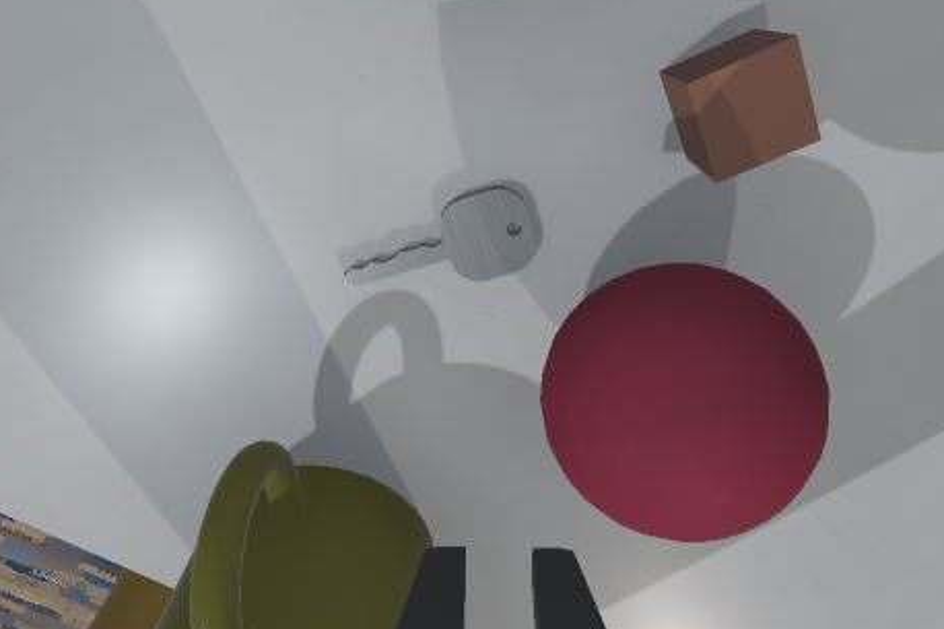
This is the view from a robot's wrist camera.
1. What's the left-right separation from the fingertips to the key, in centimeters? Digits only. Use signs: + is right.
-0.7
2. How big is the sideways gap from the hand to the cube near <743, 104>, and which way, in centimeters? Digits only. Positive means right.
5.3
3. Is the ball within a radius of 13 centimetres around the gripper fingertips? True or false?
true
4. Operator question: how far should I jog the arm left/right and up/down to center on the mug, in centimeters? Digits only. Count right and down as positive.
[-5.0, 5.9]
5. The surface at <872, 568> vs the surface at <549, 126>, closer to tool tip?
surface at <549, 126>
